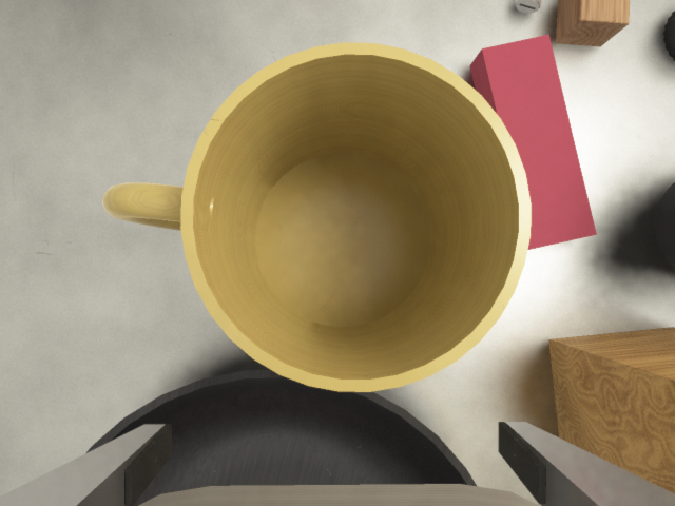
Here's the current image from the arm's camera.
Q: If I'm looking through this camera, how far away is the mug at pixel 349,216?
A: 8.5 inches
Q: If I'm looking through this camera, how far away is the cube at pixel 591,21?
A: 8.0 inches
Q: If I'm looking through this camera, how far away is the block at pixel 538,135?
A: 8.1 inches
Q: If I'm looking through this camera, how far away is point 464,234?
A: 6.4 inches
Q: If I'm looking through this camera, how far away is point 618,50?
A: 8.9 inches
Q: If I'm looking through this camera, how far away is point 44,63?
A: 8.6 inches
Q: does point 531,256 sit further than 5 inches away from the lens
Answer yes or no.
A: yes
